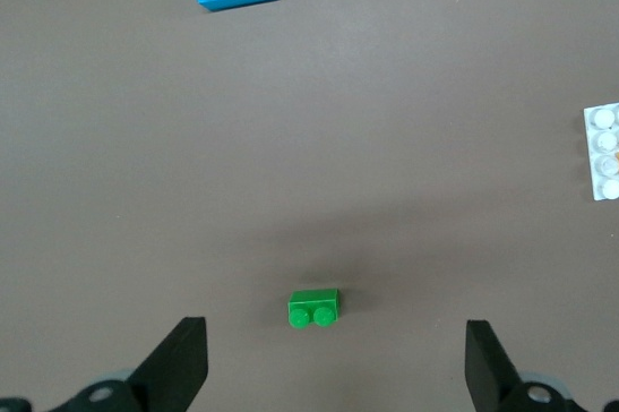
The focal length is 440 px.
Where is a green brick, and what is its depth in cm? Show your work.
Position in the image: (310, 306)
Opposite edges: (289, 309), (339, 307)
Size in pixels = sqrt((339 - 289)^2 + (309 - 307)^2) = 50 px
Actual size ≈ 6.3 cm
Distance = focal length * actual size / size in pixels = 440 * 6.3 / 50 = 55.4 cm
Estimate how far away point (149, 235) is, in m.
0.59
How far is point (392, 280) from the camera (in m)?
0.60
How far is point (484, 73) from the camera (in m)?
0.57
